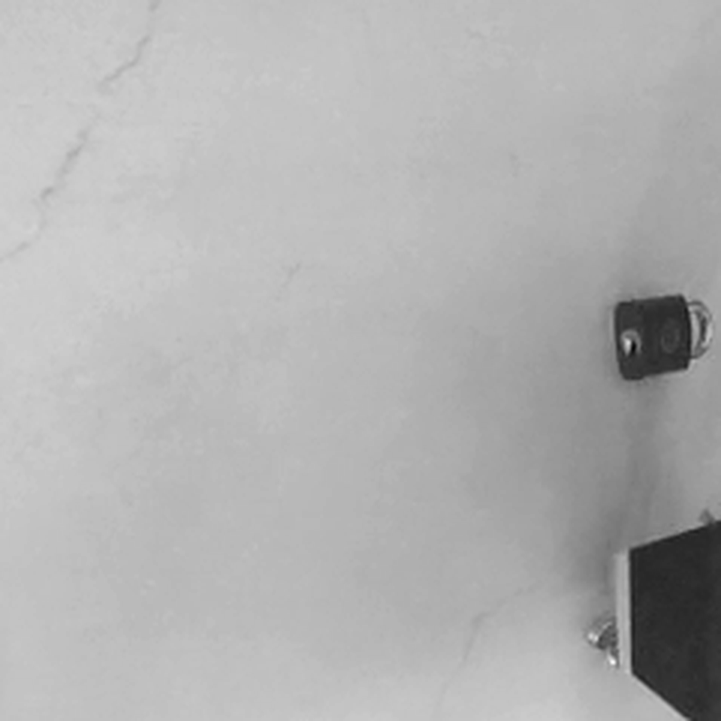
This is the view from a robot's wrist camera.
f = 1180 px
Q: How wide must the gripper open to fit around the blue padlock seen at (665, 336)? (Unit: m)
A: 0.024
